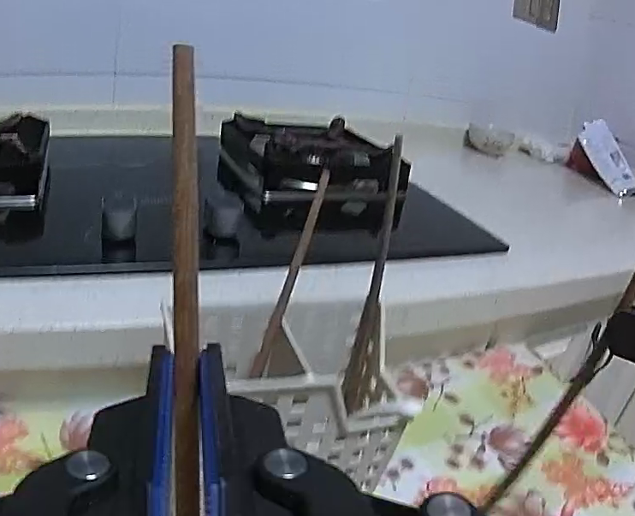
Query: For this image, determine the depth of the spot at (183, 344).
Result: About 117 millimeters.
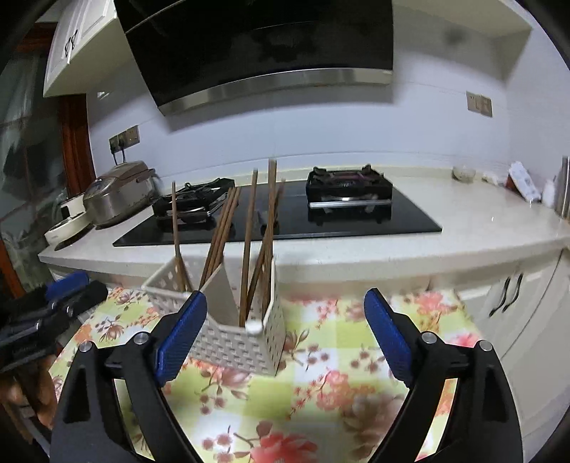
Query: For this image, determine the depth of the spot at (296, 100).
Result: About 729 millimeters.
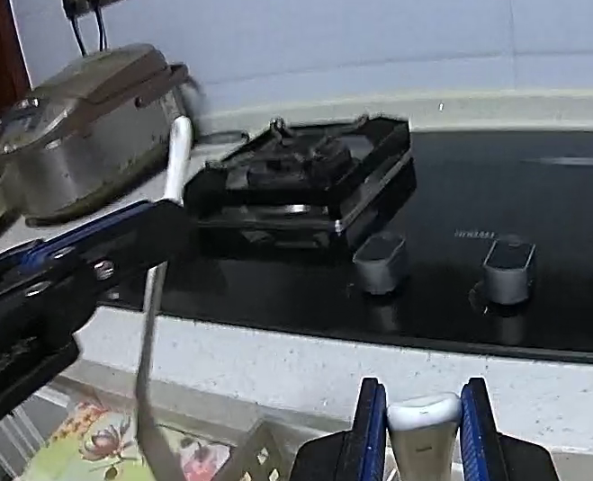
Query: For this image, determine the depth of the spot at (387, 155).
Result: About 630 millimeters.
